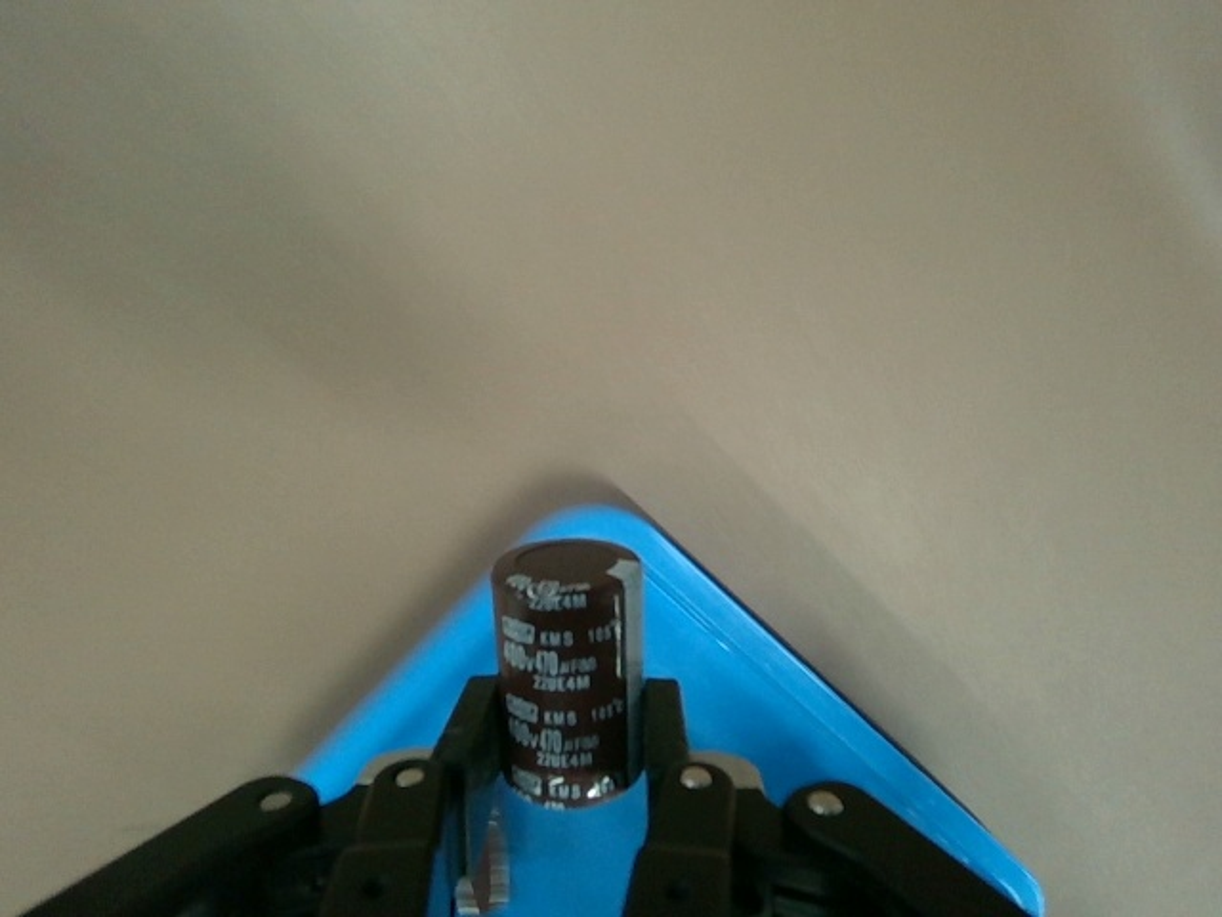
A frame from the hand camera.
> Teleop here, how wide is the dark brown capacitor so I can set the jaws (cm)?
2.8
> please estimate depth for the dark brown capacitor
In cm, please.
14.0
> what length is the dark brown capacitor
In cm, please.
5.3
